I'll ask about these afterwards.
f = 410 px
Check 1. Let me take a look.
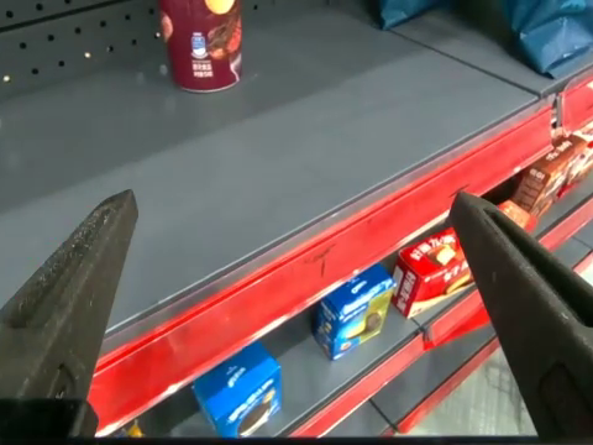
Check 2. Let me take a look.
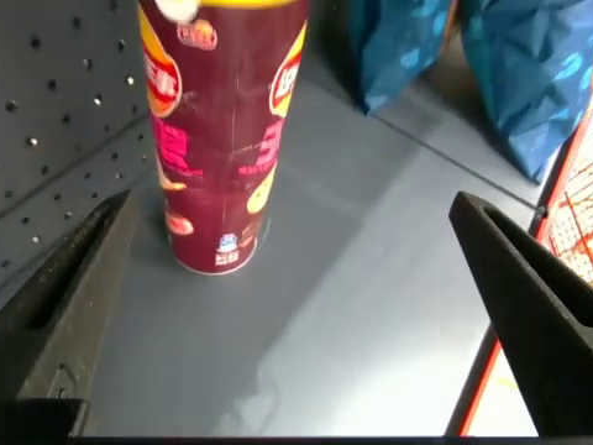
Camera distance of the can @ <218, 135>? roughly 178 millimeters
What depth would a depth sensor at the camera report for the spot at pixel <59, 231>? roughly 238 millimeters
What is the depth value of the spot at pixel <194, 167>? roughly 195 millimeters
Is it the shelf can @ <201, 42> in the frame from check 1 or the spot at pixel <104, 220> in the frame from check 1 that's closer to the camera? the spot at pixel <104, 220> in the frame from check 1
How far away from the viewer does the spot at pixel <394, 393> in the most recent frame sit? roughly 253 millimeters
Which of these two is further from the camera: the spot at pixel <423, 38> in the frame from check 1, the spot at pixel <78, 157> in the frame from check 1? the spot at pixel <423, 38> in the frame from check 1
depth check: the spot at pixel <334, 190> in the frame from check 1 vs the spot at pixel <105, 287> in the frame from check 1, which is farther the spot at pixel <334, 190> in the frame from check 1
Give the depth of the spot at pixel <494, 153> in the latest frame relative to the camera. roughly 411 millimeters
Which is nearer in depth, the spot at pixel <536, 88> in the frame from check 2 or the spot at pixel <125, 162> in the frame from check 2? the spot at pixel <125, 162> in the frame from check 2
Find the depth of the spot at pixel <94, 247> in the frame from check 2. roughly 92 millimeters
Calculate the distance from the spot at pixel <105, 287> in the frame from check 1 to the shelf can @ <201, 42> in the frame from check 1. roughly 261 millimeters
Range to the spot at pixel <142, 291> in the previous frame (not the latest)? roughly 204 millimeters
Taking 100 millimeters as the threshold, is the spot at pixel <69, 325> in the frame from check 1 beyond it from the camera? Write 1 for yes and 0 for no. 0
